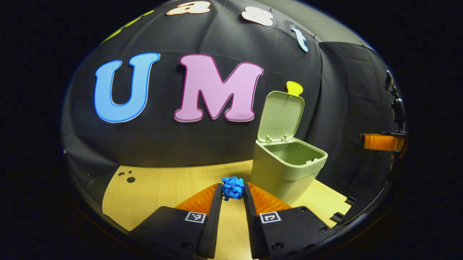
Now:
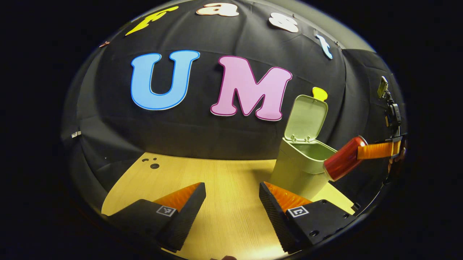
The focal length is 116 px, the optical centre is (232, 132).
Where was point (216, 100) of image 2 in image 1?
[180, 105]
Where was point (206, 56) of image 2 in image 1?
[168, 57]
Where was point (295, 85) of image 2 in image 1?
[267, 80]
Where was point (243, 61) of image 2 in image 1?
[208, 58]
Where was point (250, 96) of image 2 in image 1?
[217, 97]
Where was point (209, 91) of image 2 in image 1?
[172, 96]
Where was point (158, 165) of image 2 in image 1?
[134, 178]
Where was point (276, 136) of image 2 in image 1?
[250, 137]
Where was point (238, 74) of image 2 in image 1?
[201, 73]
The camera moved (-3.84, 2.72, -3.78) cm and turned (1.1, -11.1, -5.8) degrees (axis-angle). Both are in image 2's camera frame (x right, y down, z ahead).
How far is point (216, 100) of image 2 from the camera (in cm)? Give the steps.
Match in image 1: (180, 105)
Lens distortion: too large to triangulate
Depth by eye ≈ 46.3 cm
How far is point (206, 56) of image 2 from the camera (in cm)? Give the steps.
Match in image 1: (168, 57)
Lens distortion: too large to triangulate
Depth by eye ≈ 36.3 cm
